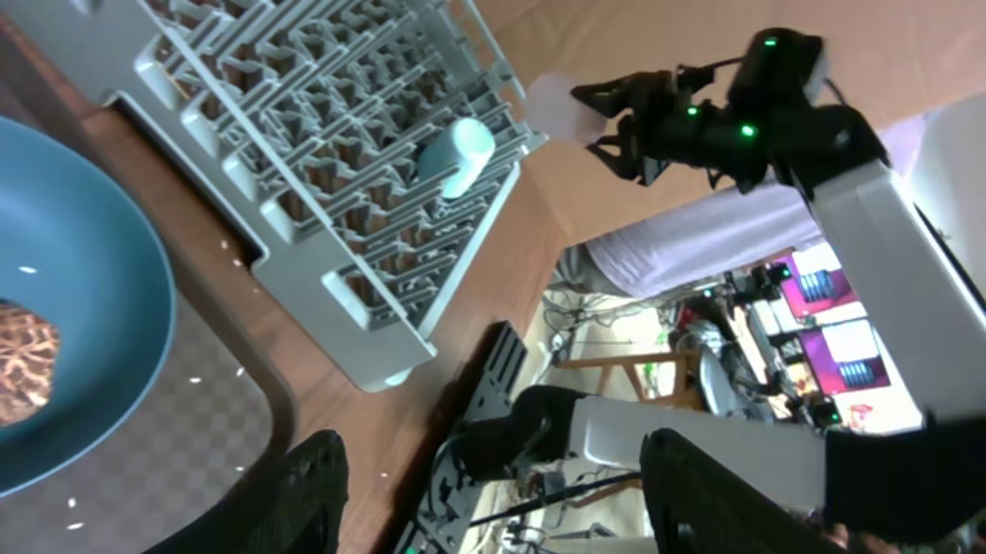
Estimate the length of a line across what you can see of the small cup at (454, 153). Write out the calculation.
Real span ≈ 6.3 cm
Edge pixels: (437, 136), (476, 176)
Span in pixels = √((476 - 437)² + (176 - 136)²) = 56 px
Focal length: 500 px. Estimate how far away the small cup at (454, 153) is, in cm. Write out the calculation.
Distance = focal length · real span / span in pixels = 500 · 6.3 / 56 = 56.2 cm
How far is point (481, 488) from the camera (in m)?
0.545
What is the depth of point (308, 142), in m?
0.426
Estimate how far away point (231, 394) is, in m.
0.372
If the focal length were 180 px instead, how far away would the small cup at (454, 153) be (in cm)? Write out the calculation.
Distance = focal length · real span / span in pixels = 180 · 6.3 / 56 = 20.2 cm
